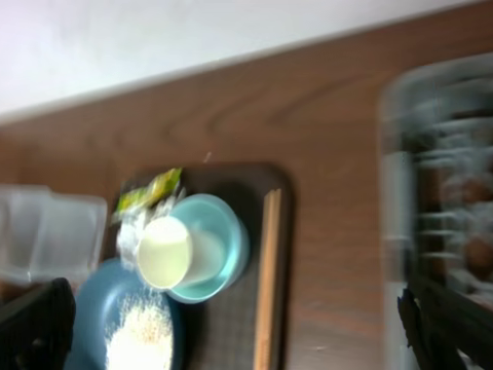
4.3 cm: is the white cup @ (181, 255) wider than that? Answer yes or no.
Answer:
yes
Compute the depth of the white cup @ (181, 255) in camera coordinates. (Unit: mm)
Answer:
Approximately 347 mm.
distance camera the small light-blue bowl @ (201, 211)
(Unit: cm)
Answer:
Estimated at 40.0 cm.
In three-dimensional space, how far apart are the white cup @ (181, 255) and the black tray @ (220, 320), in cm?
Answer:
Straight line: 11.2 cm.
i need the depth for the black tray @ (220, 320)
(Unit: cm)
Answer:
The depth is 40.1 cm.
